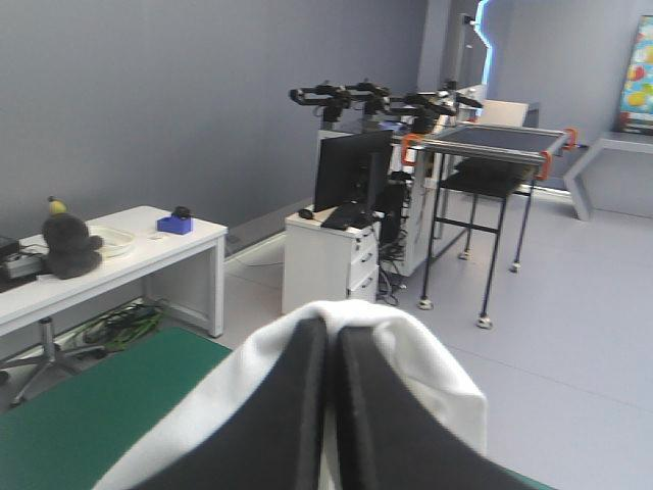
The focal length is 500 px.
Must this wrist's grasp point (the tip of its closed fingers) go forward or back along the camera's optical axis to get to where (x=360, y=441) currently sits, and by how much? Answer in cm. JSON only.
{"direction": "back", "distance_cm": 5.1}

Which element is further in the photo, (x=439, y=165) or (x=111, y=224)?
(x=439, y=165)

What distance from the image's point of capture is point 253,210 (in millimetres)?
3692

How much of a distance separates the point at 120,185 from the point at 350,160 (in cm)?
120.9

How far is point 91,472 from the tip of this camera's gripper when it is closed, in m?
0.841

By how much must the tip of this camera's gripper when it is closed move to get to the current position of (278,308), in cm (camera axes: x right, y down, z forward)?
(-28.3, 48.7, 287.6)

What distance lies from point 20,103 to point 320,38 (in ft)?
7.670

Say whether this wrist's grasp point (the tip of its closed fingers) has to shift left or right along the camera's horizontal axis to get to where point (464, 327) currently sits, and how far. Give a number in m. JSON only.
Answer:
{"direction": "right", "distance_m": 0.797}

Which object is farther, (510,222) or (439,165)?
(510,222)

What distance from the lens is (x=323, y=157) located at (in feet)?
8.372

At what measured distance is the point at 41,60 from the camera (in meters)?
2.119

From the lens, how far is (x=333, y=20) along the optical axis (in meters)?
3.942

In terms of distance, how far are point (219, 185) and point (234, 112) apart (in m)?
0.474

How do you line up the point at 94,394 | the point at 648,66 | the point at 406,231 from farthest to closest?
the point at 648,66
the point at 406,231
the point at 94,394

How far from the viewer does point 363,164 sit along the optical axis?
2.875 m

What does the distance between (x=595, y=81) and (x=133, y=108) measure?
4.155 metres

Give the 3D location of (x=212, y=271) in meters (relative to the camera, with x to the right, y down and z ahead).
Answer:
(-0.577, 0.254, 2.584)

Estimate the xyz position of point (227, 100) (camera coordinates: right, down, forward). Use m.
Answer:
(-0.612, -0.753, 3.144)

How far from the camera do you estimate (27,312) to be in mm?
1615

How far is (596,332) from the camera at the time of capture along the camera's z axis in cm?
290.8

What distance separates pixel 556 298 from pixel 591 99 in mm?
2437

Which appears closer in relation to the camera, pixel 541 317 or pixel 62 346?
pixel 62 346

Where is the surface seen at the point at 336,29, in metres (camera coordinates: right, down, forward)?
(0.086, -1.526, 4.016)

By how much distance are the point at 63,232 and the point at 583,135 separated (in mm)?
4683

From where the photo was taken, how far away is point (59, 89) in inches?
87.28

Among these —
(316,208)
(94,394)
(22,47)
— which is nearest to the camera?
(94,394)

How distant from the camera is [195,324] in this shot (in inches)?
108.23
